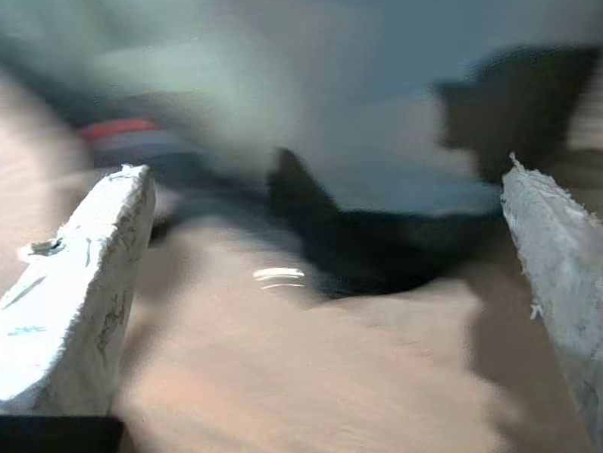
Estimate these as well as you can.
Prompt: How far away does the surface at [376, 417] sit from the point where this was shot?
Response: ~41.4 cm

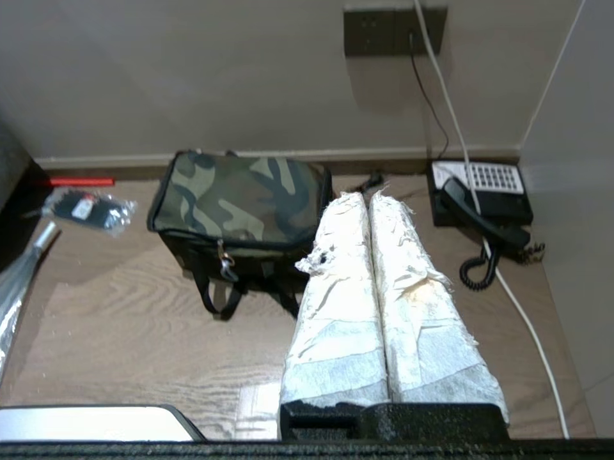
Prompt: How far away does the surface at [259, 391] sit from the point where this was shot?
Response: ~73.5 cm

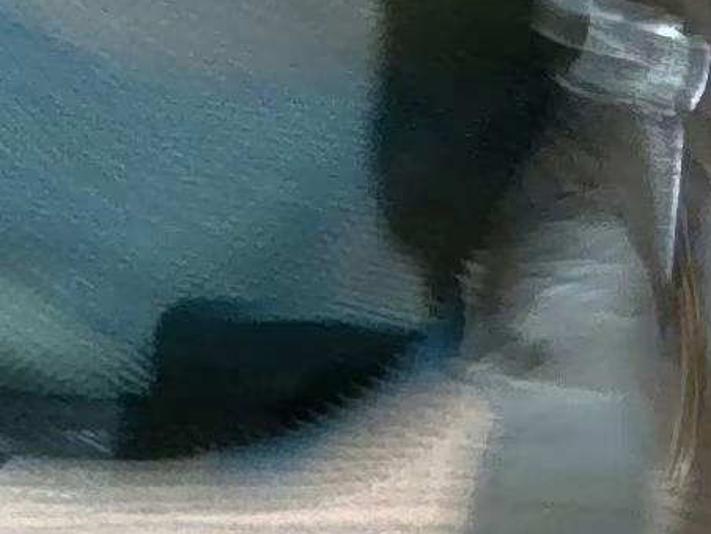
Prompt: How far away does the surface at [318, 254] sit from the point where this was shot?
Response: ~27.6 cm

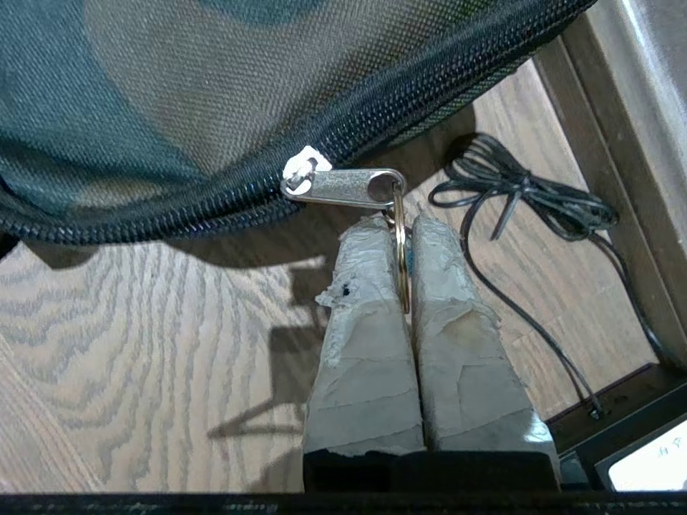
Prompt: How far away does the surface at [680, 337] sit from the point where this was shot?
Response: ~28.3 cm

